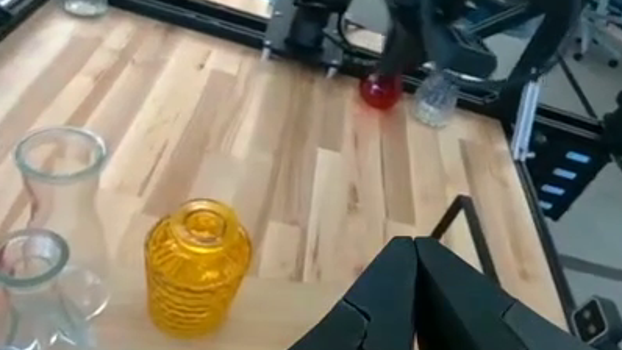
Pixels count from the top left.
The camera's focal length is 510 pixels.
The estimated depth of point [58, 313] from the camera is 12.1 inches.
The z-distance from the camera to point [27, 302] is 11.2 inches.
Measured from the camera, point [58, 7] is 29.7 inches away.
